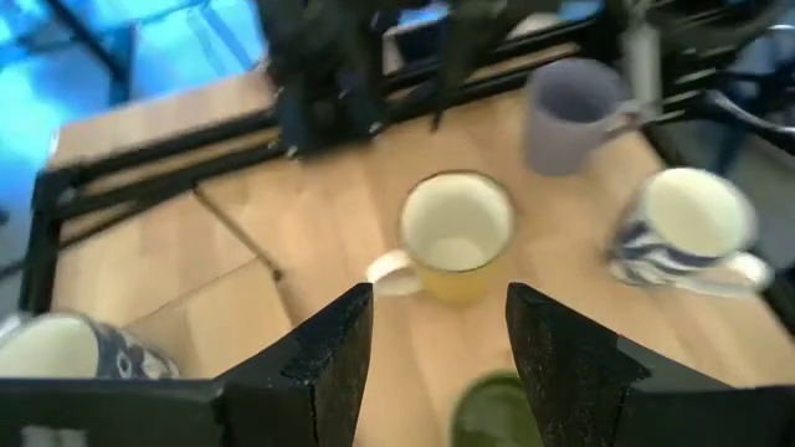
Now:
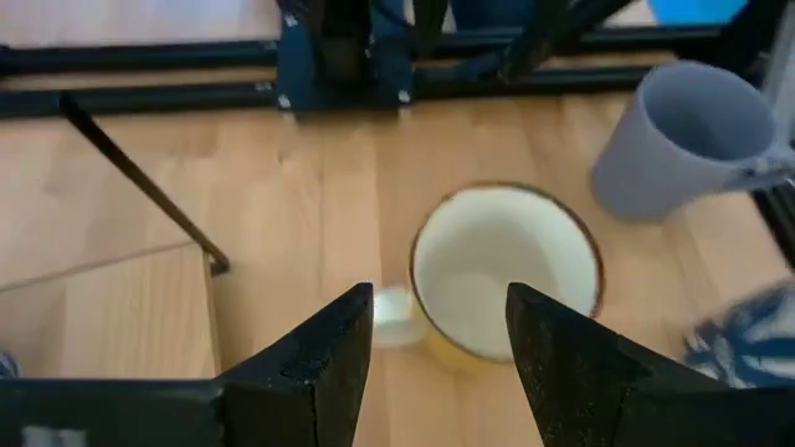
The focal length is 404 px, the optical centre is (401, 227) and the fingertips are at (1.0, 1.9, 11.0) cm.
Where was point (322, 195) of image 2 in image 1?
[333, 211]
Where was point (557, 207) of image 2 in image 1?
[485, 180]
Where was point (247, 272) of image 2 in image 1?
[295, 275]
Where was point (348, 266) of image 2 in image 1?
[363, 255]
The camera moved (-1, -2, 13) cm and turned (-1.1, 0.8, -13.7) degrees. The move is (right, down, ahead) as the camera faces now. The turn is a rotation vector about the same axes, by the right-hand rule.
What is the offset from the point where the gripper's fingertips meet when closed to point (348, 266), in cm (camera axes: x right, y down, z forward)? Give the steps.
Same point in image 1: (363, 255)
Lens distortion: small
With the camera's turn undone = (363, 255) rotated by (1.1, -0.8, 13.7) degrees = (353, 237)
Shift in y = 237 − 266 = -29 px
Pixels from centre = 237 − 227 = 10 px
Depth = (focal length × move down − pixels from centre × move ahead) / shift = (404 × (-2) − 10 × 13) / (-29) = (-808 − 130) / (-29) = -938 / (-29) = 32.3 cm
Right of the camera = (x − centre x) × depth / focal length = (348 − 401) × 32.3 / 404 = -4.2 cm
Down from the camera = (y − centre y) × depth / focal length = (266 − 227) × 32.3 / 404 = 3.1 cm
Offset = (right, down, depth) − fingertips = (-4.2, 3.1, 32.3) − (1.0, 1.9, 11.0) = (-5.2, 1.2, 21.3) cm
Would the fingertips close on that exact spot? no
